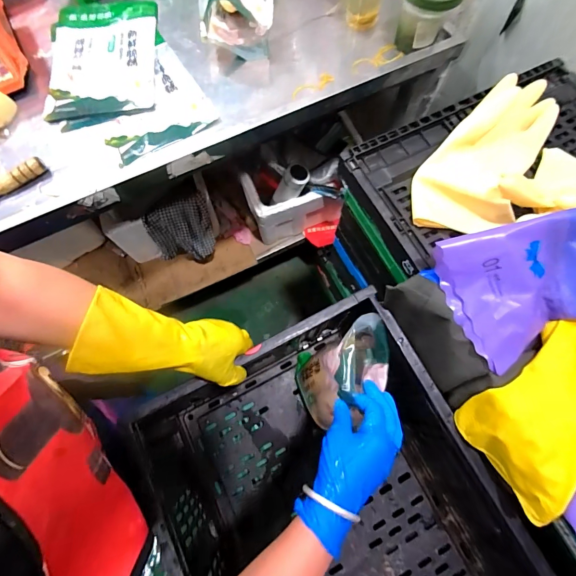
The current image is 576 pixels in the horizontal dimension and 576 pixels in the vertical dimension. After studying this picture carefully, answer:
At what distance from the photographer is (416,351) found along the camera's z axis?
479mm

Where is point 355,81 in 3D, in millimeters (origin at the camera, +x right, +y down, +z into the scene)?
(121, -368, 589)

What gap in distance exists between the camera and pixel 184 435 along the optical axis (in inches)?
25.14

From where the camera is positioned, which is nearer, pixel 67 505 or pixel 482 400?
pixel 67 505

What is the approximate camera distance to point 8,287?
0.300 meters

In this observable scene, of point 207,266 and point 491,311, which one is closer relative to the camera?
point 491,311

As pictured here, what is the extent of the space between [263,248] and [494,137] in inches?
29.48

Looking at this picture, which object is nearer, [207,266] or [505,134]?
[505,134]

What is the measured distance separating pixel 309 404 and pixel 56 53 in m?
0.818

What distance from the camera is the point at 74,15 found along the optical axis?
65.0 centimetres

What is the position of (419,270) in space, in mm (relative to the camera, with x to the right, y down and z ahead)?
(164, -24, 430)

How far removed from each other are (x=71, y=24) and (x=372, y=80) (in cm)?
60.7

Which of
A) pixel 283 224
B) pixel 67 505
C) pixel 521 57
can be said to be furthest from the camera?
pixel 283 224

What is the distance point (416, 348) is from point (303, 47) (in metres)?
0.606

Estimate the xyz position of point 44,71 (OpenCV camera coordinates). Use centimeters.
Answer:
(-47.6, -42.3, 63.5)

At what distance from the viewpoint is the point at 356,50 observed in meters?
0.630

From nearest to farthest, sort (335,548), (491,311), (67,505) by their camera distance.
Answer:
1. (67,505)
2. (335,548)
3. (491,311)

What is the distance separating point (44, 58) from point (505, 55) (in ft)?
2.812

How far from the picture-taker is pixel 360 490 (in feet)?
1.224

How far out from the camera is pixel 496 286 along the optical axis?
38.1 centimetres

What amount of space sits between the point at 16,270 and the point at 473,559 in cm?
76.6

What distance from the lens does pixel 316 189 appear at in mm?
941

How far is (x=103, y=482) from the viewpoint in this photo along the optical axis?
256mm
